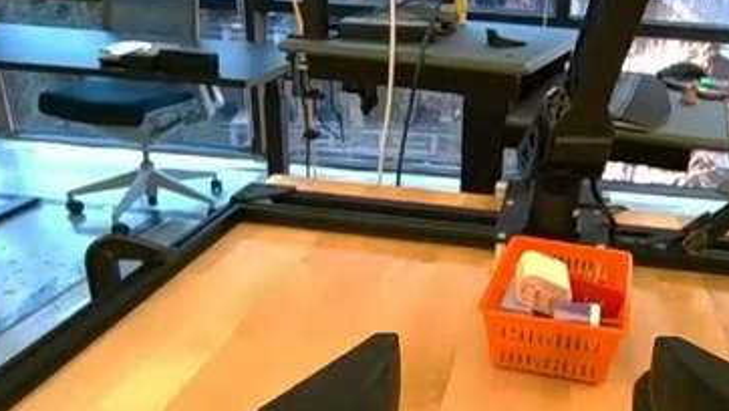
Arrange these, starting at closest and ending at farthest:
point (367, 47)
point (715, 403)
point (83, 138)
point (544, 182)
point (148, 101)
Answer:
point (715, 403) < point (544, 182) < point (367, 47) < point (148, 101) < point (83, 138)

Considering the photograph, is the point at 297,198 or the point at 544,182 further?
the point at 297,198

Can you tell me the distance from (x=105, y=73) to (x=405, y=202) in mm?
1515

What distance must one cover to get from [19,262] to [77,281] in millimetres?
303

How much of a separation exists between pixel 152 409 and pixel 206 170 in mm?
3103

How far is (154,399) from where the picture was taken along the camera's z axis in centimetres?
47.7

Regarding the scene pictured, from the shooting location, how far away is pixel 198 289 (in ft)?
2.090

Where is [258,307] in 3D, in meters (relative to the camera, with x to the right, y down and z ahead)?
(-0.092, 0.093, 0.603)

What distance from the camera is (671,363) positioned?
88 mm

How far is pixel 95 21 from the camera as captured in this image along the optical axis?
3.677m

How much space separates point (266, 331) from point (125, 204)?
2.613 m

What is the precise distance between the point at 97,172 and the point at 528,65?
2899 mm

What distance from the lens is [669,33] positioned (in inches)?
118.81

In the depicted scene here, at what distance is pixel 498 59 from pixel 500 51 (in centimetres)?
8.8

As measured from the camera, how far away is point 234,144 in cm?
360.4

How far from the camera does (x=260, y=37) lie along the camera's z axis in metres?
3.571

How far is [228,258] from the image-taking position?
2.297 ft

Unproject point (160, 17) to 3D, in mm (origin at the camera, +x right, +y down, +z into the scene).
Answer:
(-847, -792, 2975)

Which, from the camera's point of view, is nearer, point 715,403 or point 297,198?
point 715,403

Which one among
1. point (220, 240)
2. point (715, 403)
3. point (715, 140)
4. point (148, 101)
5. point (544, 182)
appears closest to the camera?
point (715, 403)

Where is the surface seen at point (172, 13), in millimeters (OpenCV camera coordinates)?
(-793, -806, 2959)

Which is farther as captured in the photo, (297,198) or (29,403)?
(297,198)

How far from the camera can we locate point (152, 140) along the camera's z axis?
2.956m
